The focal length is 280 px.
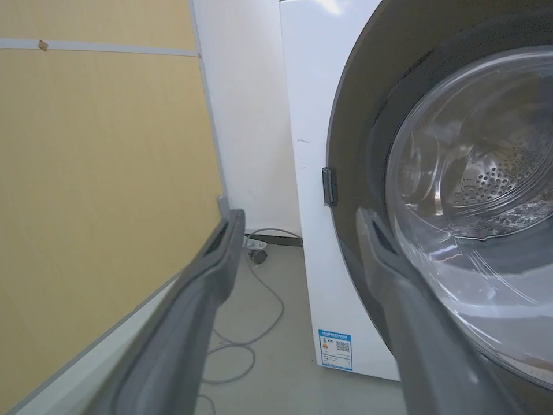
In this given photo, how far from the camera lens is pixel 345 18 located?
0.35 metres

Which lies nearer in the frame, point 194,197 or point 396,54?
point 396,54

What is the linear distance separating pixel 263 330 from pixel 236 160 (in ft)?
2.15

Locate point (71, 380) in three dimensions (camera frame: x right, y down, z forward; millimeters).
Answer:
(-489, 412, 713)

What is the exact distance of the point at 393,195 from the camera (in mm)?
426

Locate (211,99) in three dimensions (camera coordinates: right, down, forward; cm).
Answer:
(-24.9, -41.5, 110.7)

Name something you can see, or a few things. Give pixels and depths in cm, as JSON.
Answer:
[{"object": "door", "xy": [517, 202], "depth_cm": 39.1}]

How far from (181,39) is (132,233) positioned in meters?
0.66

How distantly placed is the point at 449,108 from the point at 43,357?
36.38 inches

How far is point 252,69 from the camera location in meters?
1.01

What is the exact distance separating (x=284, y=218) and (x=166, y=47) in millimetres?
724

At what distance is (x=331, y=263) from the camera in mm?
510

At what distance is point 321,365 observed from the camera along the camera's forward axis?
67.3 centimetres

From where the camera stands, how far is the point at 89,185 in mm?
726

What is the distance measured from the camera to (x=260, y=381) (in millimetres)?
670

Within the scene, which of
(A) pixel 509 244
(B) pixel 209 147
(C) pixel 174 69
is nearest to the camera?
(A) pixel 509 244

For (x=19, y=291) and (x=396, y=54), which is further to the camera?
(x=19, y=291)

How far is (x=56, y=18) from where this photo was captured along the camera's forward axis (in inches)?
24.87
